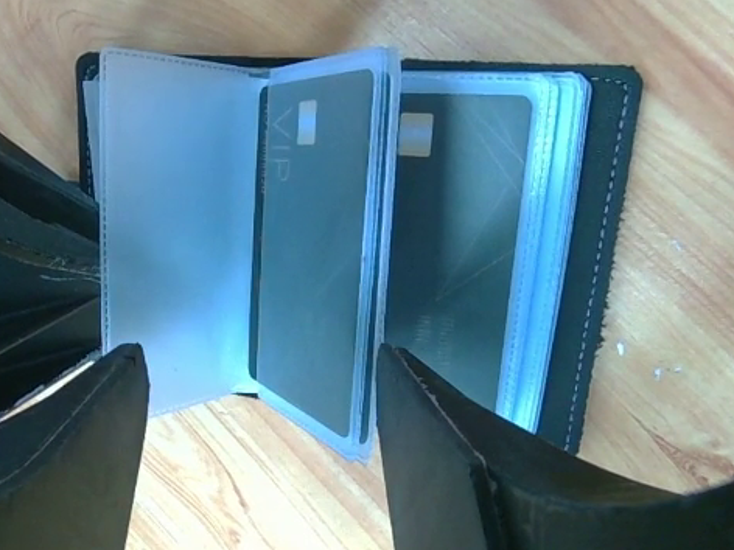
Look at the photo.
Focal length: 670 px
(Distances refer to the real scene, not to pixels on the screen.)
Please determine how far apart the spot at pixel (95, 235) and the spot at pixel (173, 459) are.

approx. 9.1 cm

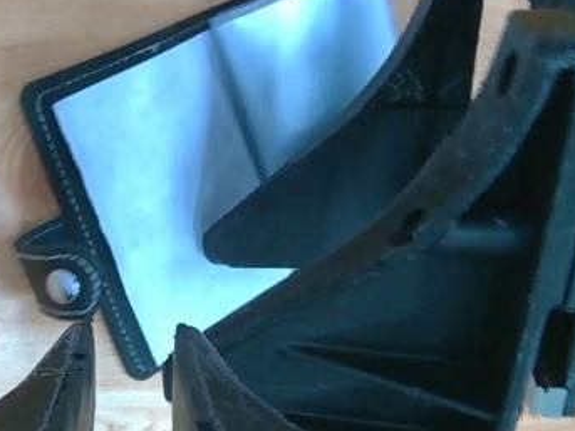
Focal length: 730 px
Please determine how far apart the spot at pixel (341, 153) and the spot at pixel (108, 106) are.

approx. 7.2 cm

